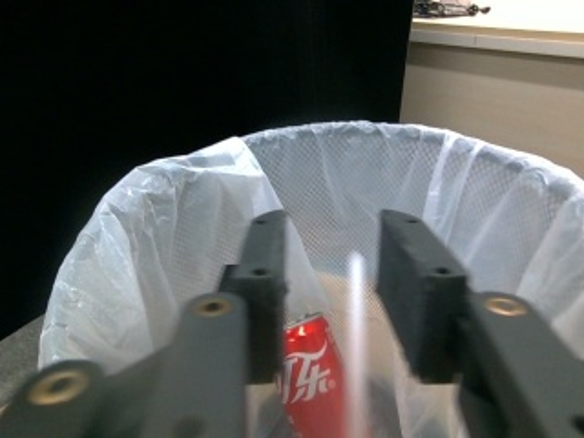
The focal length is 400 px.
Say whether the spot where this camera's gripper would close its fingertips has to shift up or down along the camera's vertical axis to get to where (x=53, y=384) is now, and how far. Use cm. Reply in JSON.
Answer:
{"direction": "down", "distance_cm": 1.7}

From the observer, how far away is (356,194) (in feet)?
0.92

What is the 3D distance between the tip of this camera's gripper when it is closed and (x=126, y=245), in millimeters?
117

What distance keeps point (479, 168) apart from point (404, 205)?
55 mm

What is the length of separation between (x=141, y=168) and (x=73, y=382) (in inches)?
7.36

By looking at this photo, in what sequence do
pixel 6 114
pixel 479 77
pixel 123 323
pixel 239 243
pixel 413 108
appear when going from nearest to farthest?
pixel 123 323 < pixel 239 243 < pixel 6 114 < pixel 479 77 < pixel 413 108

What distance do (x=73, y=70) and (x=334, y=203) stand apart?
998 millimetres

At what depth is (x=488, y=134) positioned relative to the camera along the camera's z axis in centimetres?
145.8

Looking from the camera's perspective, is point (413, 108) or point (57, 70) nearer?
point (57, 70)

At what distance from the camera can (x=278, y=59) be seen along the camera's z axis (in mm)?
1213

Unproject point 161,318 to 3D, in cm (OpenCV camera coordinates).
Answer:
(-7.6, 5.8, 23.1)

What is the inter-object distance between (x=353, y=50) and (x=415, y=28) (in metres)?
0.49

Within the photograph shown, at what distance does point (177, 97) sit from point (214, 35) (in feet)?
0.75

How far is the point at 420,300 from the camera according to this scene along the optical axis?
77 mm

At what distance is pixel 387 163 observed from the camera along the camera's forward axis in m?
0.26

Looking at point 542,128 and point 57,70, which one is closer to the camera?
point 57,70

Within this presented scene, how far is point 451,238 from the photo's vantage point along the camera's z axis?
244 millimetres

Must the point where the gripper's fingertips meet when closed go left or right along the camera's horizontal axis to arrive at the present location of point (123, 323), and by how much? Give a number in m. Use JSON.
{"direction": "left", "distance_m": 0.078}

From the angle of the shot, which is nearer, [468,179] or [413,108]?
[468,179]

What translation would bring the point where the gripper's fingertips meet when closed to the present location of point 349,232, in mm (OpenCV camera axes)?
(32, 4, 185)

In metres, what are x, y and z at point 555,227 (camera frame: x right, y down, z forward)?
(0.120, 0.004, 0.178)

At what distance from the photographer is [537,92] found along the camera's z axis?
4.147 feet

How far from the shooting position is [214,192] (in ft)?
0.82

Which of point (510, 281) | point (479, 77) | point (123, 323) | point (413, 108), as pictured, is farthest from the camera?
point (413, 108)

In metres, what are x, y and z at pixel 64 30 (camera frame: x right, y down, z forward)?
(-0.548, -0.456, 0.958)

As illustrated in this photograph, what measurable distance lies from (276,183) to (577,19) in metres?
1.47

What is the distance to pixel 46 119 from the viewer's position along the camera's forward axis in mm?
1009
